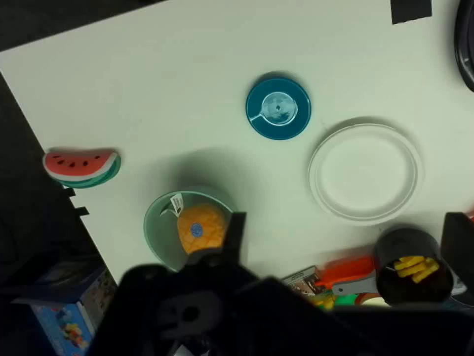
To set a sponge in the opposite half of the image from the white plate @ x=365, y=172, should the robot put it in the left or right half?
Left.

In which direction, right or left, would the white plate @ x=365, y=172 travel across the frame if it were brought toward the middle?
Left.

